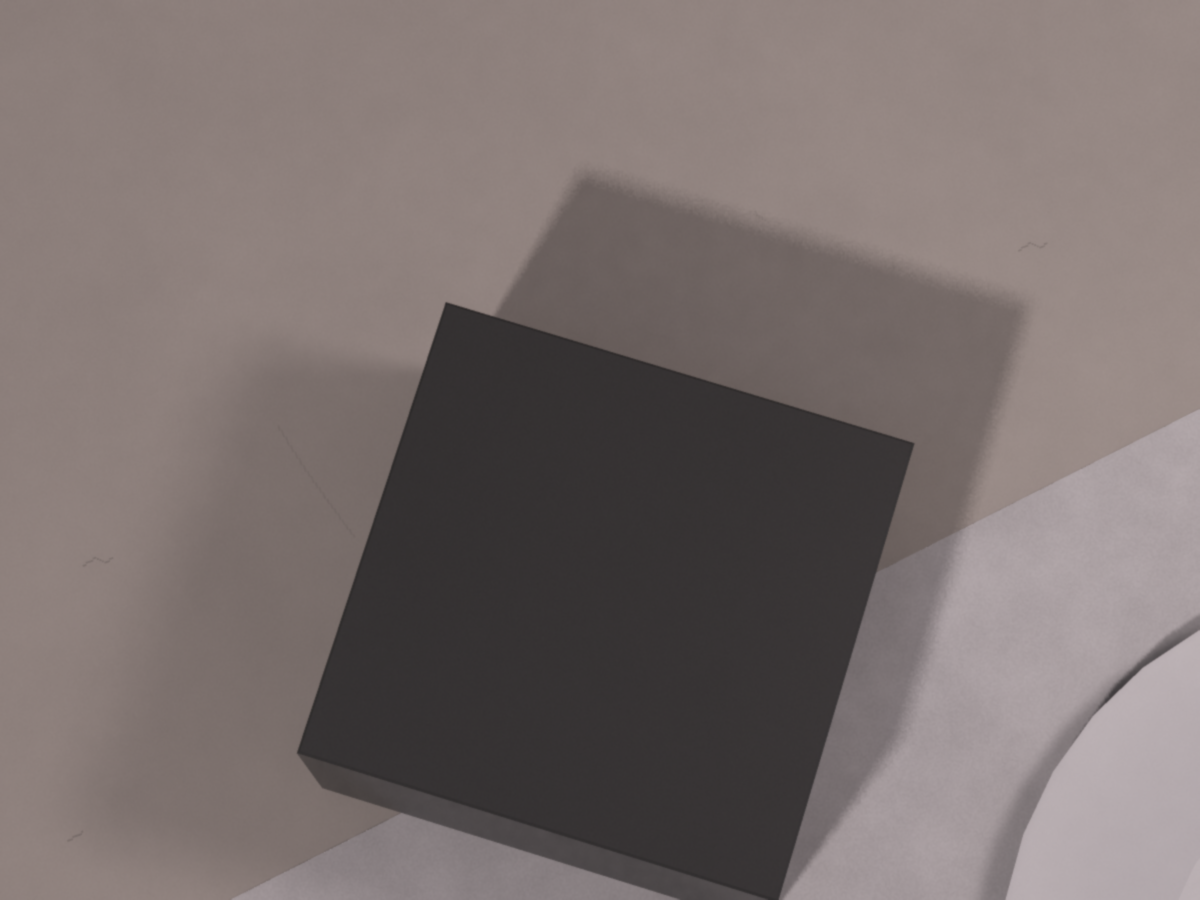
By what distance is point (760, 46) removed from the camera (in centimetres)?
105.8

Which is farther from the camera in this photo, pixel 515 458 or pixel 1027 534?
pixel 1027 534

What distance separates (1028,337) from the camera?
1038mm

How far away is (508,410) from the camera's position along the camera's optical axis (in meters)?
0.944

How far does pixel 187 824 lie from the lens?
1.007m

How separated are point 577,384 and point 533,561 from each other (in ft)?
0.169

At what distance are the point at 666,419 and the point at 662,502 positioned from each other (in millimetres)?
24

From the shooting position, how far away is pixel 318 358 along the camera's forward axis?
103.7 cm

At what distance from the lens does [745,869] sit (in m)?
0.918

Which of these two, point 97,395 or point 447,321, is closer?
point 447,321

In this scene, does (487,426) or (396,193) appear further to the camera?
(396,193)

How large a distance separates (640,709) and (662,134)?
210 millimetres

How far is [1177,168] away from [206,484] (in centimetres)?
31.4

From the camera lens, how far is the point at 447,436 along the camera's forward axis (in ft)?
3.093

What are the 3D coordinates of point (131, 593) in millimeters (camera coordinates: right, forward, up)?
(-141, 1022, -43)

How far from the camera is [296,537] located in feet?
3.364

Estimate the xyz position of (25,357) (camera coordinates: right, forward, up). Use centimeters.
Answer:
(-17.5, 103.7, 2.8)
